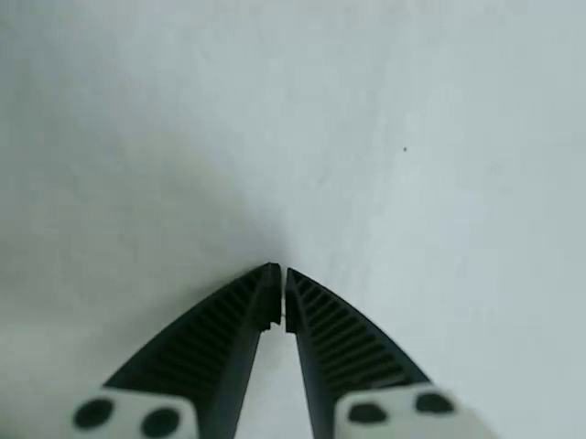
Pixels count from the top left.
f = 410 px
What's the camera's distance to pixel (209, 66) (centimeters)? 11.1cm
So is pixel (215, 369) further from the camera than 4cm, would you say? yep
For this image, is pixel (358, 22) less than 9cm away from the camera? nope
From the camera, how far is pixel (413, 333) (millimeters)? 137mm
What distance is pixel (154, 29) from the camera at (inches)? 4.2in
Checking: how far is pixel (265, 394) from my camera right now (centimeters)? 13.1cm
